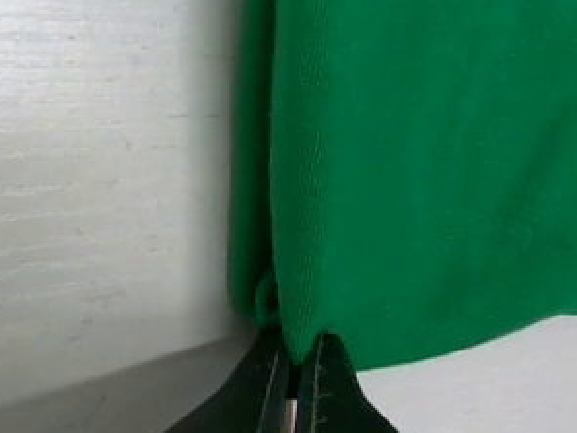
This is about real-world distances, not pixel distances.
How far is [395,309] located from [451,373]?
0.111 ft

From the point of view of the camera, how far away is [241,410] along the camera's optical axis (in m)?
0.10

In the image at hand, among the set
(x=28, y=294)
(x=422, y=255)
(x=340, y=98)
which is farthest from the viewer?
(x=422, y=255)

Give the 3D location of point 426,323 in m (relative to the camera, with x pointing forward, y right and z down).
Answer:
(0.171, 0.032, 0.024)

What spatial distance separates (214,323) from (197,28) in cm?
5.2

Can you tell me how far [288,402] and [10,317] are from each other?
0.04m

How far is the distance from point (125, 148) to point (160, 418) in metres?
0.05

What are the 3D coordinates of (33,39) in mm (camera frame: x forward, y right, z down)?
(111, -36, -25)

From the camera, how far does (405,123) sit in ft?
0.50

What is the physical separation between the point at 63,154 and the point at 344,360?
5.5 cm

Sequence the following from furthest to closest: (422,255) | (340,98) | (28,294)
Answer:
(422,255) > (340,98) > (28,294)

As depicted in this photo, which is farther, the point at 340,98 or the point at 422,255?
the point at 422,255

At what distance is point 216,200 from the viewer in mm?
135

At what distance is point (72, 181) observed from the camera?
119 millimetres

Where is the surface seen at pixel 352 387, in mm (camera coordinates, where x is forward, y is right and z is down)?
(109, 9, 25)

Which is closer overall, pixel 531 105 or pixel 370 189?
pixel 370 189

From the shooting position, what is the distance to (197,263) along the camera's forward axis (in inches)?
5.31

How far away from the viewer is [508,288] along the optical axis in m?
0.19

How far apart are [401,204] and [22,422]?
8.3 cm

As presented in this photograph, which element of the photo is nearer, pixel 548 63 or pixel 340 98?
pixel 340 98

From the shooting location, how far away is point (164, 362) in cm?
13.5

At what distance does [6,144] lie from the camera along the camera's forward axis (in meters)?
0.11

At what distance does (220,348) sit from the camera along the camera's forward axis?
142mm
